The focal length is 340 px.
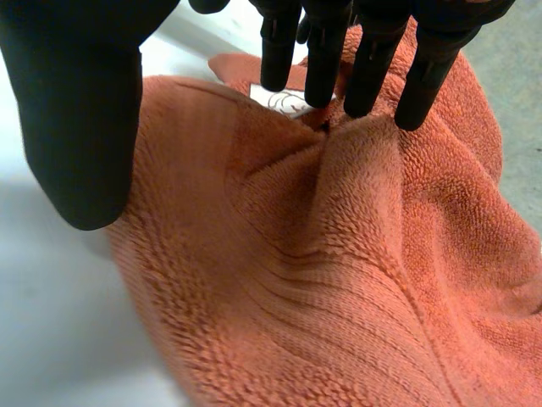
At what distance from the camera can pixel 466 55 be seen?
0.75 m

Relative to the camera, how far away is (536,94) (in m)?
0.62

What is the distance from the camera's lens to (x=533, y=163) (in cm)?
61.0

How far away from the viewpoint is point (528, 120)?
2.057 feet

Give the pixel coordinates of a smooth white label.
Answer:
[284,100]

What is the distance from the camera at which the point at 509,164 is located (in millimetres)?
640
